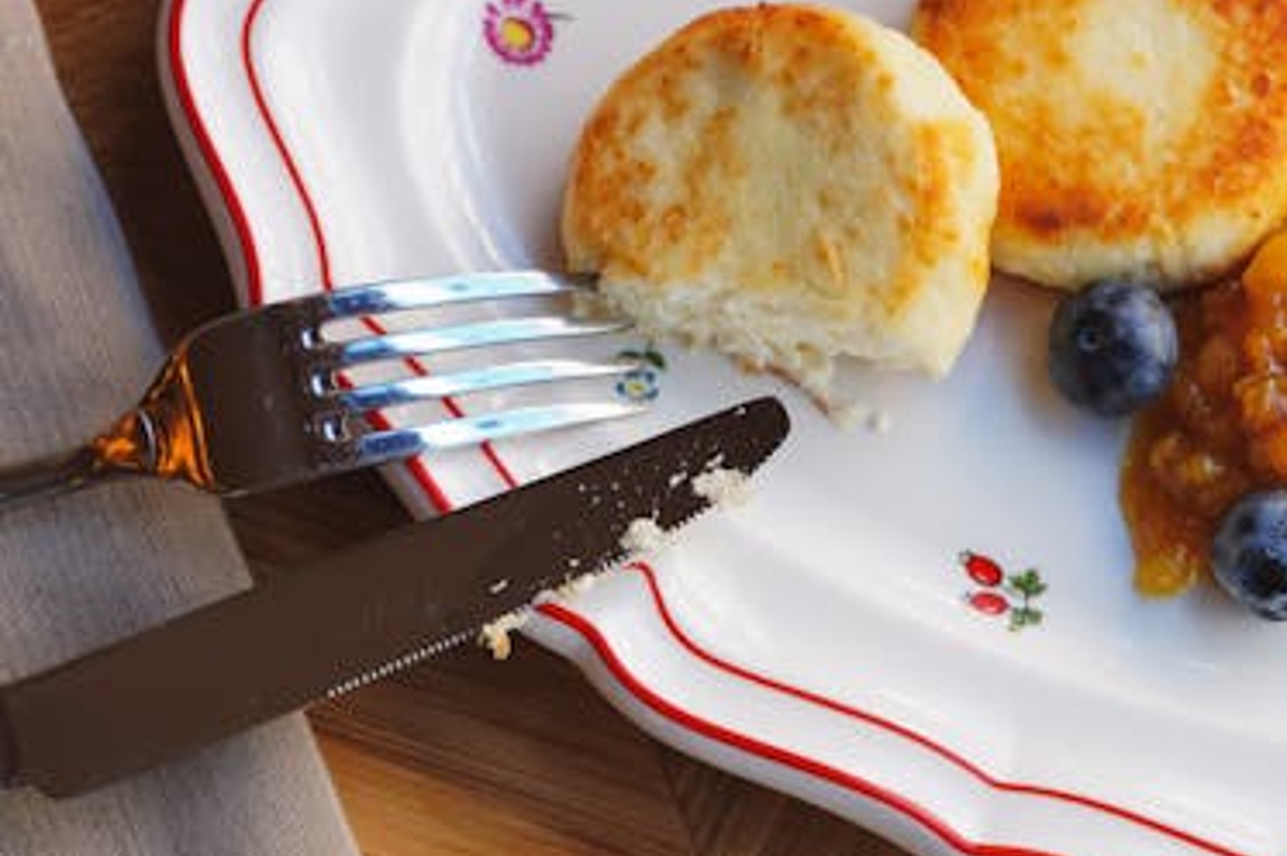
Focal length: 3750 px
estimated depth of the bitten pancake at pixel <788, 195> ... 61.5 cm.
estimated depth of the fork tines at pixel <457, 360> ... 61.5 cm.
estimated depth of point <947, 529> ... 63.1 cm.
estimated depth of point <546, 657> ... 61.4 cm.
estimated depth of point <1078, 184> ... 62.4 cm.
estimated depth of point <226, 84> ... 61.7 cm.
